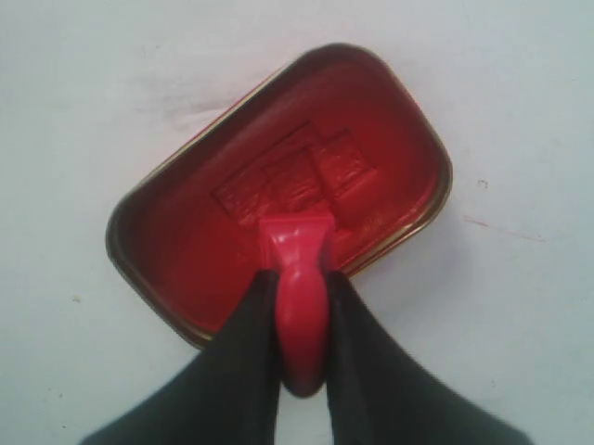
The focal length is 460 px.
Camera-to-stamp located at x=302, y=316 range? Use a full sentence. The z-distance from the camera to the stamp located at x=302, y=316 is 9.7 cm.
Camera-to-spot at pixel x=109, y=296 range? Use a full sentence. The z-distance from the camera to the spot at pixel x=109, y=296 is 20.9 cm.
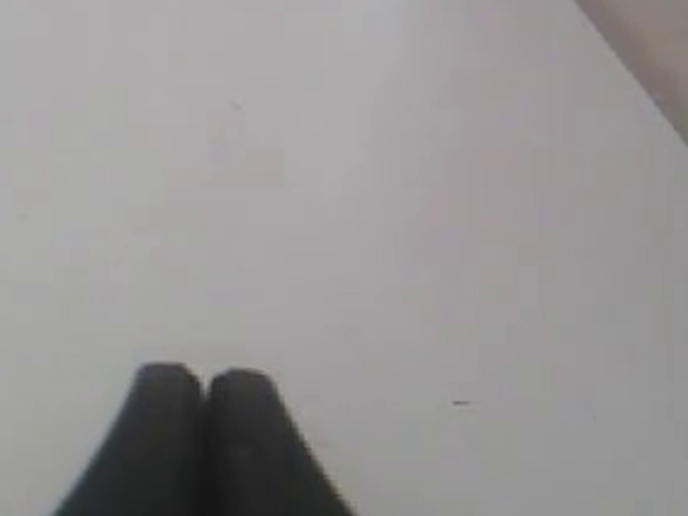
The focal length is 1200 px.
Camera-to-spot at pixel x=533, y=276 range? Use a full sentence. The z-distance from the camera to the spot at pixel x=533, y=276 is 39.1 cm.
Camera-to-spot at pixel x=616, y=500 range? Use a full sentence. The z-distance from the camera to the spot at pixel x=616, y=500 is 33.0 cm.
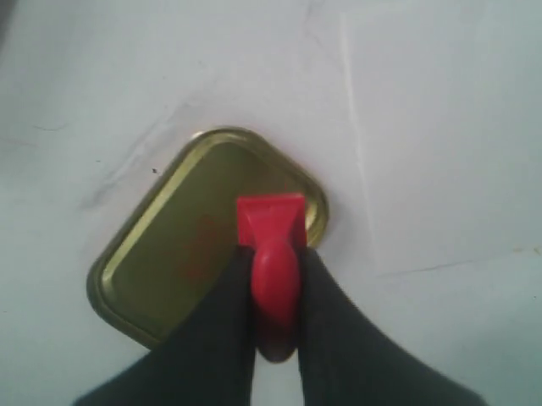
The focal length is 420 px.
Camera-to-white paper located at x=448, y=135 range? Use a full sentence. The z-distance from the camera to the white paper located at x=448, y=135 is 20.7 cm.
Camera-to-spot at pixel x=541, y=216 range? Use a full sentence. The z-distance from the camera to the spot at pixel x=541, y=216 is 21.8 cm.
